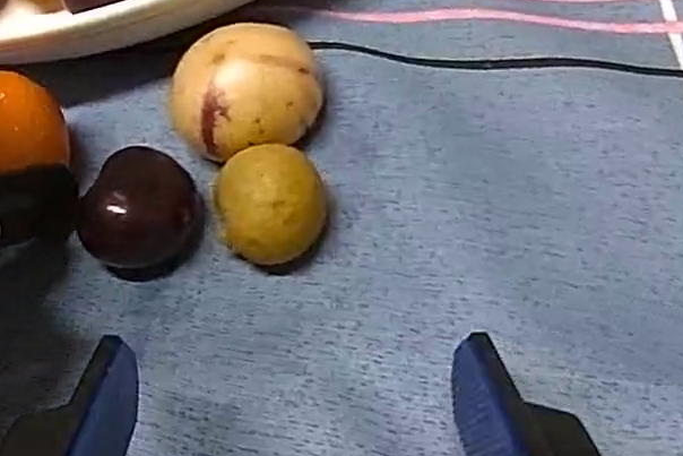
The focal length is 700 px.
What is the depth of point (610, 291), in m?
0.15
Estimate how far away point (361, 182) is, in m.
0.17
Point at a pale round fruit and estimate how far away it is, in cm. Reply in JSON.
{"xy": [248, 86], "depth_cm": 17.2}
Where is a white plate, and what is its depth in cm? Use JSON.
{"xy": [22, 35], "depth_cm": 18.5}
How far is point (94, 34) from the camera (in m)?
0.19
